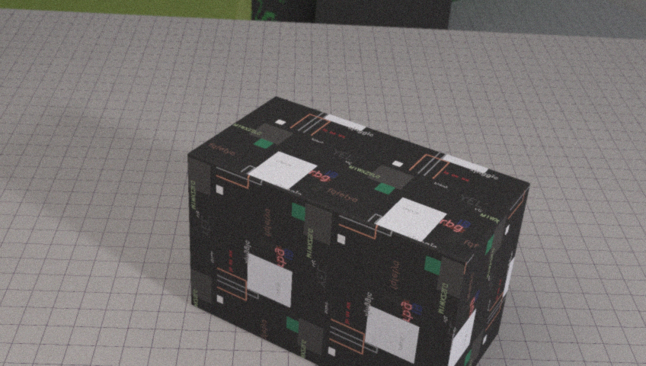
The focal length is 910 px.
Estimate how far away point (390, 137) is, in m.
0.395
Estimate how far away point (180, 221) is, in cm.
47.6
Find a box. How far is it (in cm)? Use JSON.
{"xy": [350, 240], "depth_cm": 34.9}
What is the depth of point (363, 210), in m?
0.347
